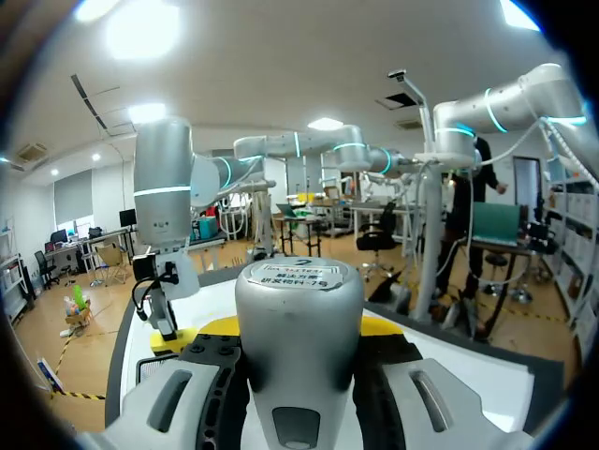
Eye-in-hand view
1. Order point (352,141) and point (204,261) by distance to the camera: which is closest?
point (352,141)
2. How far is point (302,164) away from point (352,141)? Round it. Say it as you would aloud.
four hundred seventy-two centimetres
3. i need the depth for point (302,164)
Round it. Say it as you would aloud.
five hundred fourteen centimetres
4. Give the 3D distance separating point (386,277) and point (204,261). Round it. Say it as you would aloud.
two hundred forty-two centimetres
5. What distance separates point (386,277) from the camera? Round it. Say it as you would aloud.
two hundred twenty-five centimetres
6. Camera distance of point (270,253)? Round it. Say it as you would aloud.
two hundred forty-eight centimetres
